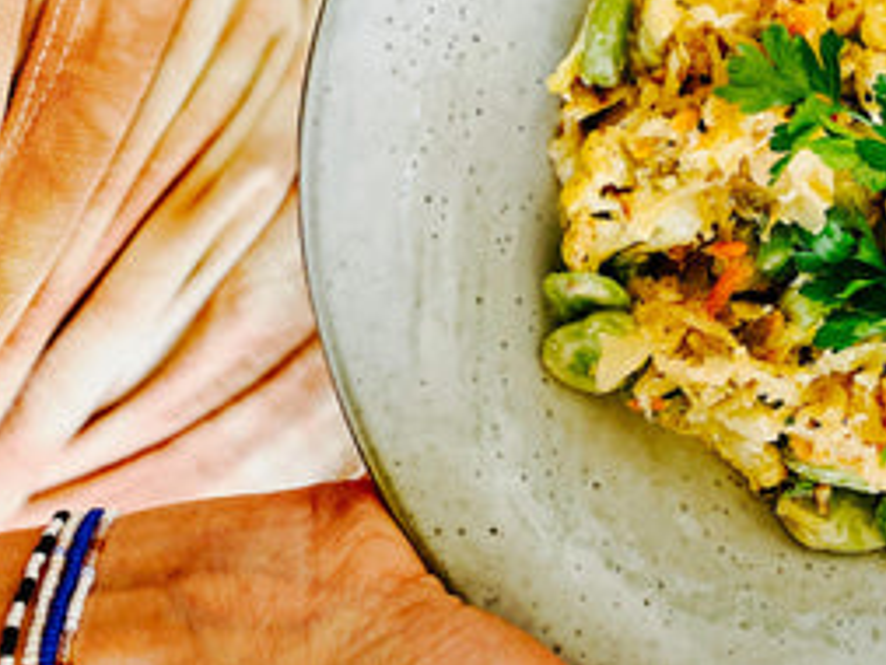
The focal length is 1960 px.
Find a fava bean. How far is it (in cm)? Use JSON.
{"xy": [831, 523], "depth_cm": 42.0}
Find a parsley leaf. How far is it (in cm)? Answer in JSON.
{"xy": [859, 131], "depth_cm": 40.7}
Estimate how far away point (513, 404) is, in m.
0.41
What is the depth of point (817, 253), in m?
0.40
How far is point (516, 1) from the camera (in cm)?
42.1
